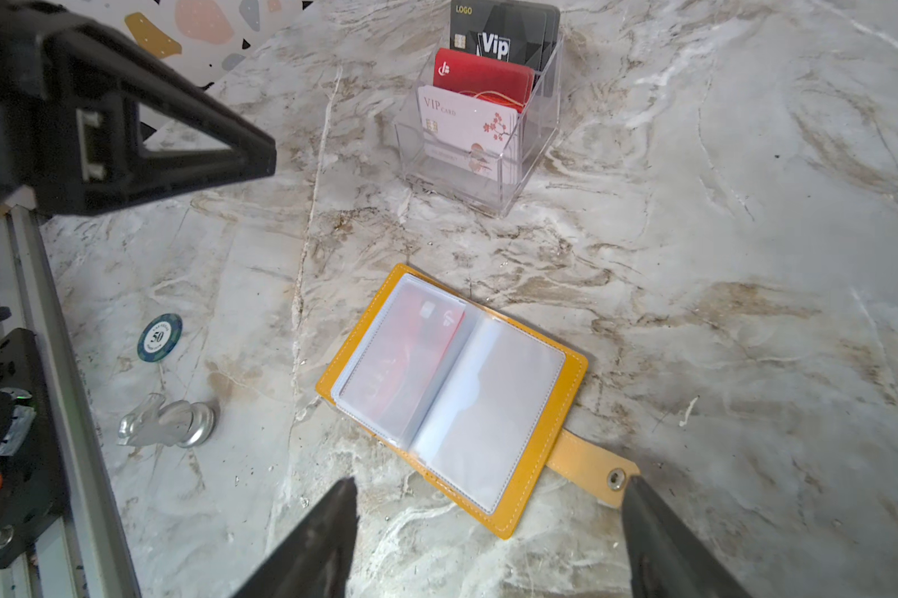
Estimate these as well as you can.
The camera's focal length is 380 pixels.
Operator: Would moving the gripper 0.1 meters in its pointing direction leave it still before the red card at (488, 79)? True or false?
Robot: true
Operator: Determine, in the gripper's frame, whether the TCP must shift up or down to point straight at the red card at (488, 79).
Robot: up
